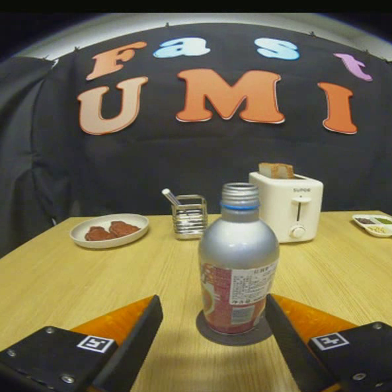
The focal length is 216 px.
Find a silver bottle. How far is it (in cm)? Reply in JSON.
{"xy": [238, 255], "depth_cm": 16.4}
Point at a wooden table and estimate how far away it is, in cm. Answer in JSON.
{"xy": [55, 282], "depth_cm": 32.2}
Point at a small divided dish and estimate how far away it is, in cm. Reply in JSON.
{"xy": [381, 224], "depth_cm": 49.5}
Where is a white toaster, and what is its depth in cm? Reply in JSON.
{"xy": [290, 205], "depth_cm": 44.1}
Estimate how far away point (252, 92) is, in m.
0.646
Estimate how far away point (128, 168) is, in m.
0.836
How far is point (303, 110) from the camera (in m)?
0.644
